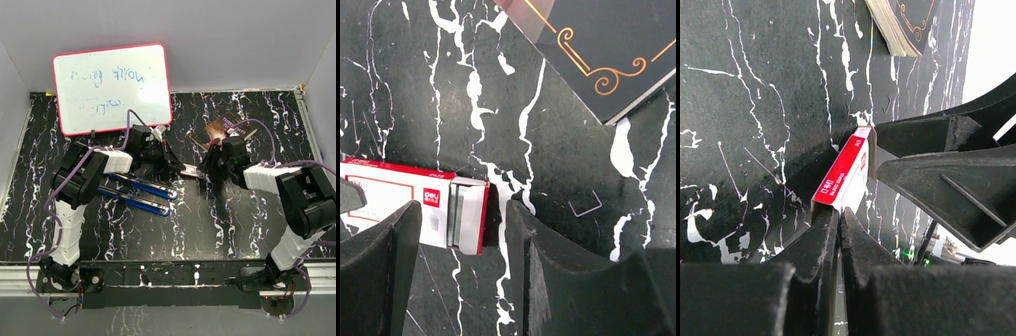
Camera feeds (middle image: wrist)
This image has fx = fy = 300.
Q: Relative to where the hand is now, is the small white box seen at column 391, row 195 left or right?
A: left
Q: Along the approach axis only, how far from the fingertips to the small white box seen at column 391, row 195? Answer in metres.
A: about 0.014 metres
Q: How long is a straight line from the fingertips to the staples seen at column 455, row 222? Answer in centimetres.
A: about 1.2 centimetres
